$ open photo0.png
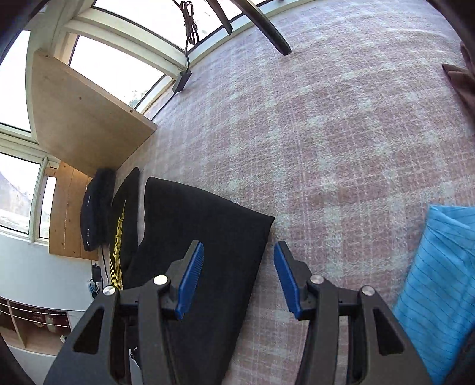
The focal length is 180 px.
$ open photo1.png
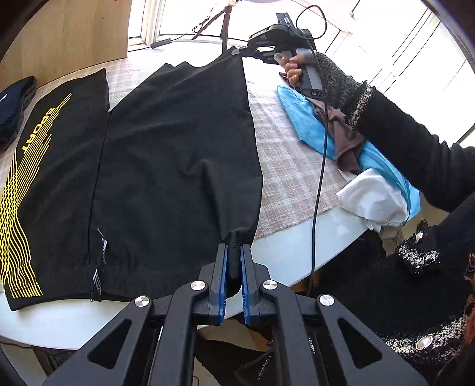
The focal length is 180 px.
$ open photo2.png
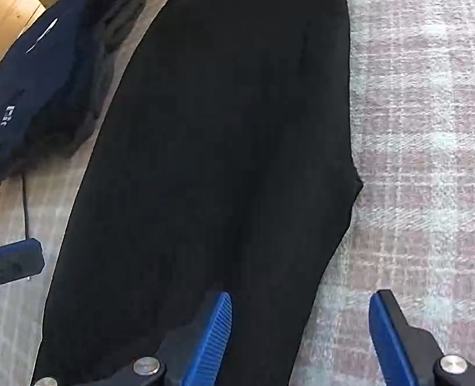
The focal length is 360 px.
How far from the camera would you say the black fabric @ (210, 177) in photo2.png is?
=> 20.4 cm
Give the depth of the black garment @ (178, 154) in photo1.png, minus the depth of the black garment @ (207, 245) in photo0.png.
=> 5.6 cm
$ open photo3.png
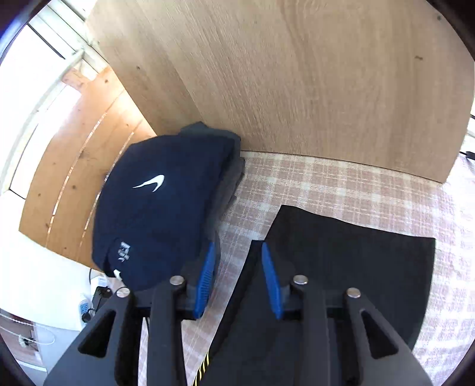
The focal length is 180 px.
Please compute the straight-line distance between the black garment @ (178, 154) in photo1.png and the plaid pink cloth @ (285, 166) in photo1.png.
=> 17.2 cm
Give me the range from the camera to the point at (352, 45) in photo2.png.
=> 19.2 cm
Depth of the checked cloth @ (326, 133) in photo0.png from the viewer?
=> 11.9 cm
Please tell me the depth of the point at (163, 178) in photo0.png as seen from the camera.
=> 27.2 cm
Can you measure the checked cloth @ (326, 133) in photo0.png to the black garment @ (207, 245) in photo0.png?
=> 14.4 cm
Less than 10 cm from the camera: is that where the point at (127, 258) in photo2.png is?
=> no
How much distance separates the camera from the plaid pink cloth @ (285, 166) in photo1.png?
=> 29.4 cm
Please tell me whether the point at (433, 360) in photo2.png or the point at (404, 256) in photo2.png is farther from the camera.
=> the point at (404, 256) in photo2.png
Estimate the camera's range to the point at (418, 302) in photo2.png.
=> 12.4 cm
